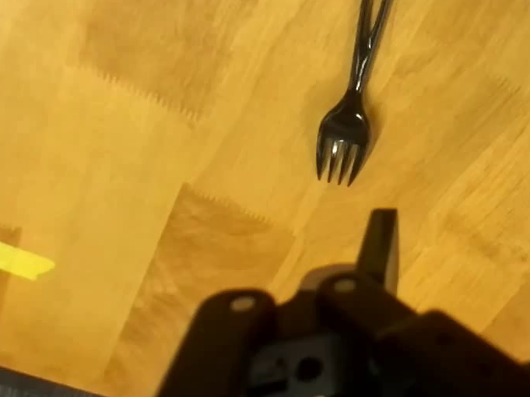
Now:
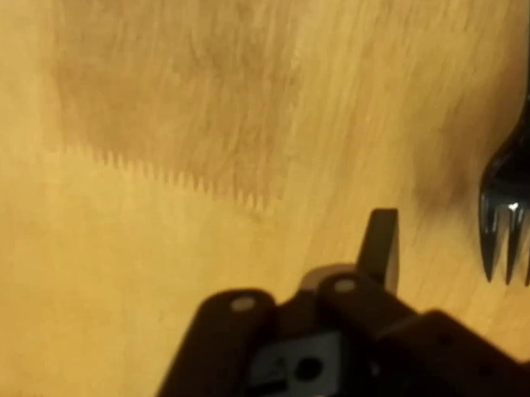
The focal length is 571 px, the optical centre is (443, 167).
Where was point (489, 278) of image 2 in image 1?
[319, 178]
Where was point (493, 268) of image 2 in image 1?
[322, 172]
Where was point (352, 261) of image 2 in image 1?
[243, 158]
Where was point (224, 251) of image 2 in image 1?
[165, 142]
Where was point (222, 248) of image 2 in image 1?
[165, 140]
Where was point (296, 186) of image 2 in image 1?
[219, 111]
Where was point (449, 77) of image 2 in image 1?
[312, 70]
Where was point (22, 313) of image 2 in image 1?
[10, 163]
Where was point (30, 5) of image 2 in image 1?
out of view
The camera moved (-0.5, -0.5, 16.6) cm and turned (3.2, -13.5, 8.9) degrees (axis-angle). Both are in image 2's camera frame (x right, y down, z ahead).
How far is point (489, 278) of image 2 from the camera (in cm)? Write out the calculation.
In image 1: (319, 178)
Lens distortion: small
With the camera's turn undone = (319, 178) rotated by (-3.2, 13.5, -8.9) degrees = (460, 218)
Disparity in y = 218 − 278 = -60 px
Pixels from centre = 218 − 167 = 51 px
Depth = (focal length × move down − pixels from centre × move ahead) ÷ disparity = (571 × (-0.5) − 51 × 16.6) ÷ (-60) = (-285.5 − 846.6) ÷ (-60) = -1132.1 ÷ (-60) = 18.9 cm
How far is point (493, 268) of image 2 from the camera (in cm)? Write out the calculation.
In image 1: (322, 172)
Lens distortion: small
With the camera's turn undone = (322, 172) rotated by (-3.2, 13.5, -8.9) degrees = (462, 212)
Disparity in y = 212 − 268 = -56 px
Pixels from centre = 212 − 167 = 45 px
Depth = (focal length × move down − pixels from centre × move ahead) ÷ disparity = (571 × (-0.5) − 45 × 16.6) ÷ (-56) = (-285.5 − 747) ÷ (-56) = -1032.5 ÷ (-56) = 18.4 cm
